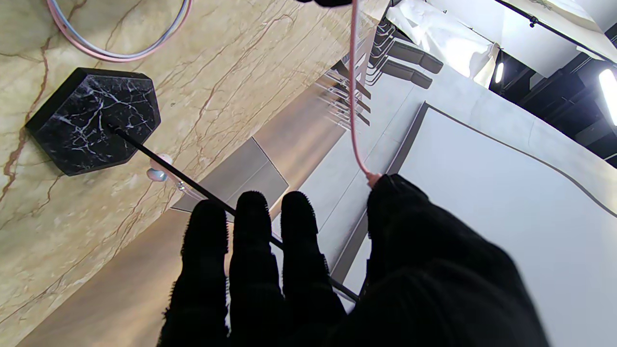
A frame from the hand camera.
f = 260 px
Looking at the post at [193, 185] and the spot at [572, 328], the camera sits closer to the post at [193, 185].
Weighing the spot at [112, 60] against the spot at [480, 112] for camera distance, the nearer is the spot at [112, 60].
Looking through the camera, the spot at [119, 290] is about 371 mm away.
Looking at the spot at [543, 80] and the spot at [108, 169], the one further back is the spot at [543, 80].
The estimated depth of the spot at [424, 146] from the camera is 801 mm.
